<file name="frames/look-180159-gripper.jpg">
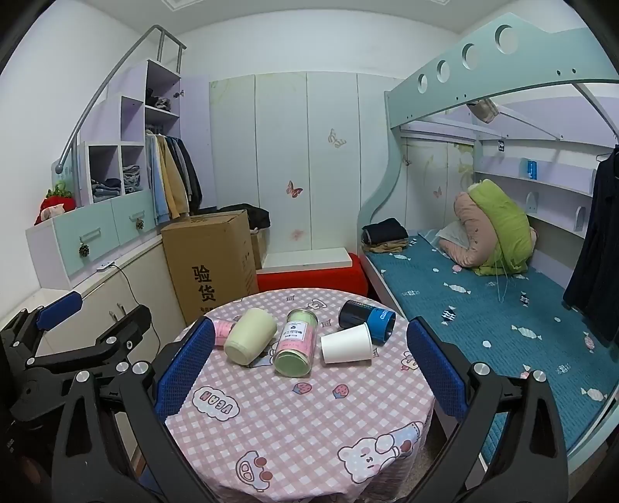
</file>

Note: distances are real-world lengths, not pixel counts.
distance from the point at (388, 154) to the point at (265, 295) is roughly 159.1 cm
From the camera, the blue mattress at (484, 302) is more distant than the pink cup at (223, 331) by 50.4 cm.
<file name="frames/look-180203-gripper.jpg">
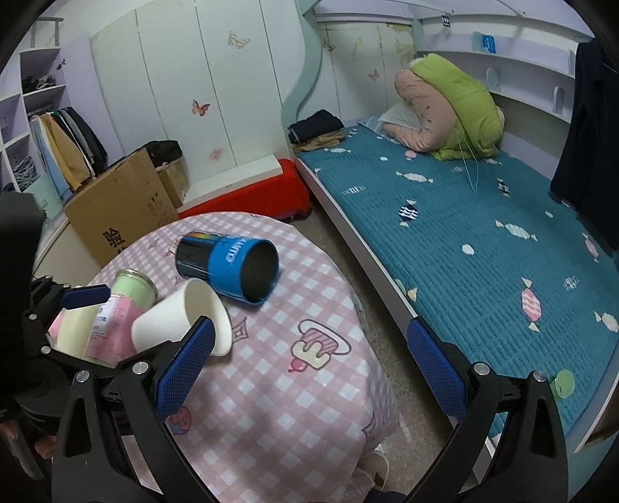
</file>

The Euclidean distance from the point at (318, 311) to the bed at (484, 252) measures 61.4 cm.
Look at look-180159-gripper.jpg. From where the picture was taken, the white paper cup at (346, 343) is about 40.4 cm away.
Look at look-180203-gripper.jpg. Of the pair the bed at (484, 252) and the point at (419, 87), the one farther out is the point at (419, 87).
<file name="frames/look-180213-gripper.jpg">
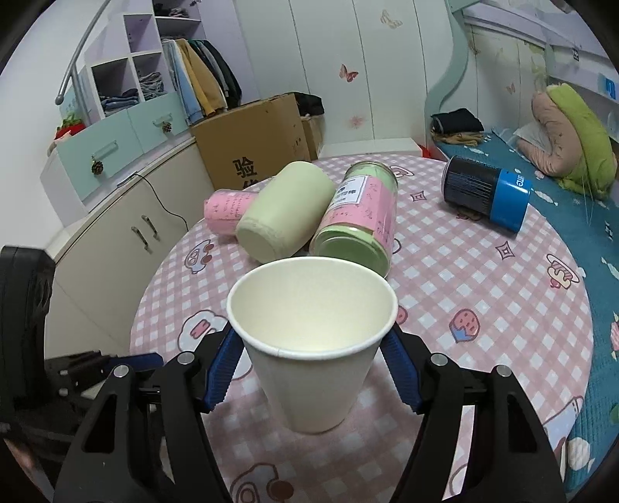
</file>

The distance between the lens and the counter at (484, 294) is 17.0 cm.
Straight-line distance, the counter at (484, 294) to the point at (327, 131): 164.7 cm.
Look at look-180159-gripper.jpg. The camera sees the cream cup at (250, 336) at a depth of 42.8 cm.
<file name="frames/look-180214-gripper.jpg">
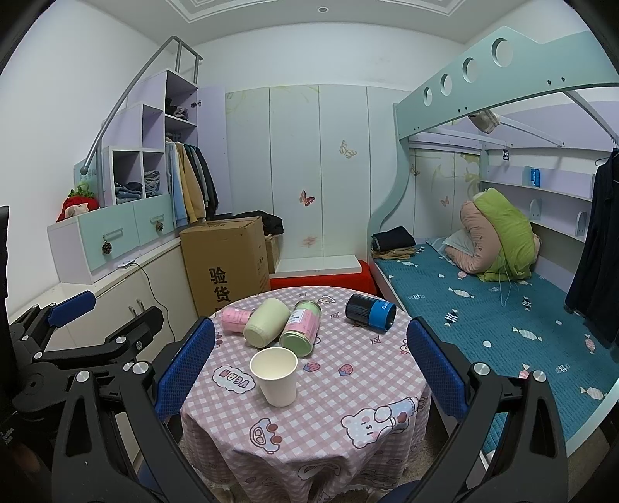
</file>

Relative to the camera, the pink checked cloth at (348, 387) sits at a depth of 37.6 cm.
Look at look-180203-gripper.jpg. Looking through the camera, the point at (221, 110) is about 129.5 cm away.
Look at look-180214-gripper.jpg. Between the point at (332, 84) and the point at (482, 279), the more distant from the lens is the point at (332, 84).
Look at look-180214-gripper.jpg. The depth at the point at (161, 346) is 100.6 cm.
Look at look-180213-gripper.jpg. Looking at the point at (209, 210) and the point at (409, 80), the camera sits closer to the point at (209, 210).
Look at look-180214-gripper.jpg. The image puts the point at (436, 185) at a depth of 184.7 cm.
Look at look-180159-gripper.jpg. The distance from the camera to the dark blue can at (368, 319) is 46.1 cm.
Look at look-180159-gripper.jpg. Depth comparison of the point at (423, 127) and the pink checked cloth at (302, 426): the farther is the point at (423, 127).
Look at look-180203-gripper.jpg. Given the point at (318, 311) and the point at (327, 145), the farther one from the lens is the point at (327, 145).
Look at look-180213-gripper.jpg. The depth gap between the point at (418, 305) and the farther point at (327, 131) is 136.6 cm.
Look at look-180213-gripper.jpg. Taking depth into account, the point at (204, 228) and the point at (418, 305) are 33.7 cm apart.
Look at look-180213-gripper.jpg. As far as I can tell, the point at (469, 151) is 104.7 cm from the camera.
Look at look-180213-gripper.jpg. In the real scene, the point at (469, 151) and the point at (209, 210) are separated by 139.2 cm, point to point.
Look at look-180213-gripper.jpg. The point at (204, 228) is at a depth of 37.2 cm.
